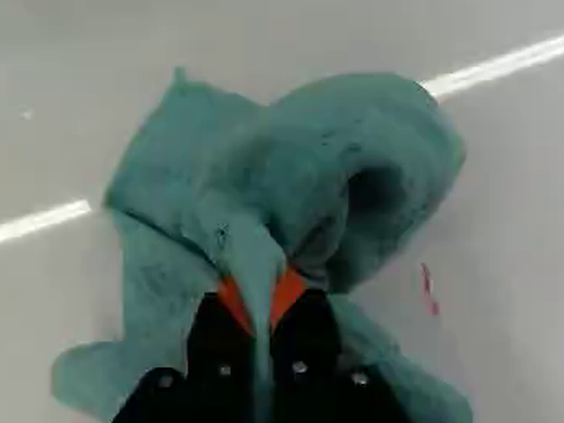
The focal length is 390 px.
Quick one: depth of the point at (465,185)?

approximately 22.0 cm

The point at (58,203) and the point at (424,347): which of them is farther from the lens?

the point at (58,203)

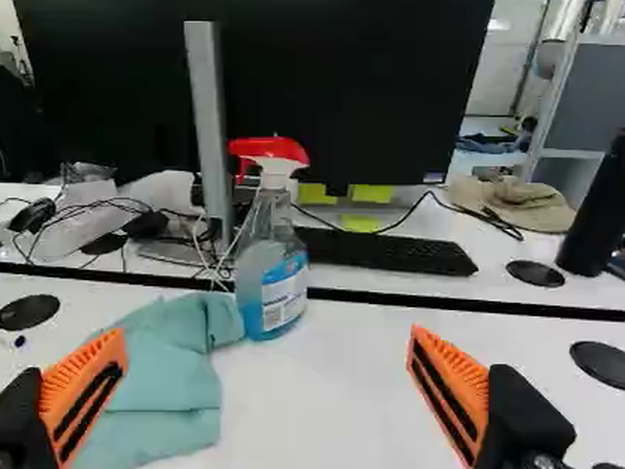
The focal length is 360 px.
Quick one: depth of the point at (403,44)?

approximately 58.5 cm

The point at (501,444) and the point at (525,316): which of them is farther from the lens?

the point at (525,316)

